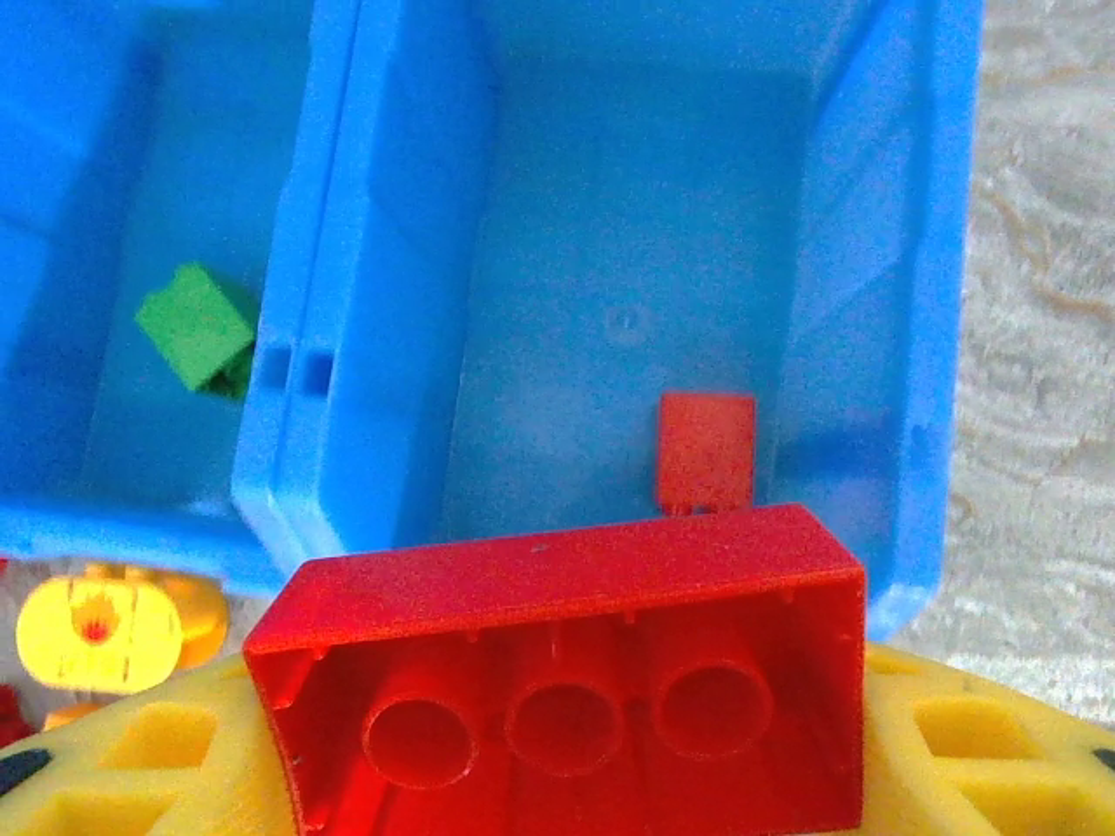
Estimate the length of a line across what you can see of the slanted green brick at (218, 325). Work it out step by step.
Physical size ≈ 3.8 cm
Opposite edges: (171, 367), (249, 298)
Apparent size = √((249 - 171)² + (367 - 298)²) = 104 px
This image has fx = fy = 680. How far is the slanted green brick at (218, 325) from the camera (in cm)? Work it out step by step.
Distance = focal length · physical size / apparent size = 680 · 3.8 / 104 = 24.8 cm
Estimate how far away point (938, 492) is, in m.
0.15
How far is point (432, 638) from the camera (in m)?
0.07
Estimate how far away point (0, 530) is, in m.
0.23
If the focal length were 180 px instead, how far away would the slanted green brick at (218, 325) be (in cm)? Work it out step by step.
Distance = focal length · physical size / apparent size = 180 · 3.8 / 104 = 6.6 cm
